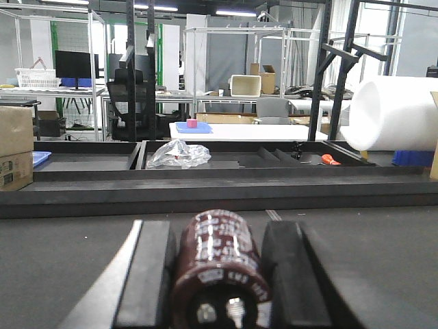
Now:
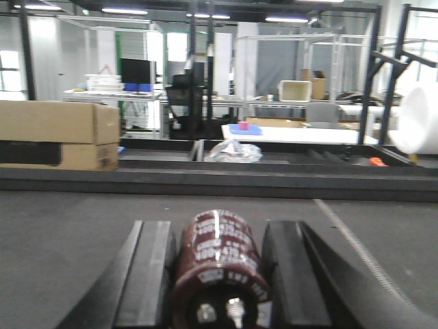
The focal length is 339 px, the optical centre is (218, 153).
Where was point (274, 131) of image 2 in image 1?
[225, 128]
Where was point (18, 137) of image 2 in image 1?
out of view
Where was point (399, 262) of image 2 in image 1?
[358, 272]
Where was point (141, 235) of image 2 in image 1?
on the gripper
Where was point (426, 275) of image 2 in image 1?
[387, 285]
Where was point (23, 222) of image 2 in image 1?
out of view
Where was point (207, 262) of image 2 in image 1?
moved
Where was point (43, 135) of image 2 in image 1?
out of view
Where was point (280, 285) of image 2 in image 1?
on the gripper
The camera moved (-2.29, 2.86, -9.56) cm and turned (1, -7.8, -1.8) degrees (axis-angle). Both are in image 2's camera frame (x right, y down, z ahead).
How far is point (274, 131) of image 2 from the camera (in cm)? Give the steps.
In image 1: (225, 128)
Lens distortion: small
Corrected for the turn = (225, 128) rotated by (-1, 7.8, 1.8) degrees = (272, 135)
Disparity in y = 135 - 131 = 4 px, too small to triangulate
Depth by eye ≈ 234.2 cm
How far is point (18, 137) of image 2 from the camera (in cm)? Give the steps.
In image 1: out of view, so can't triangulate
Depth by eye ≈ 97.5 cm
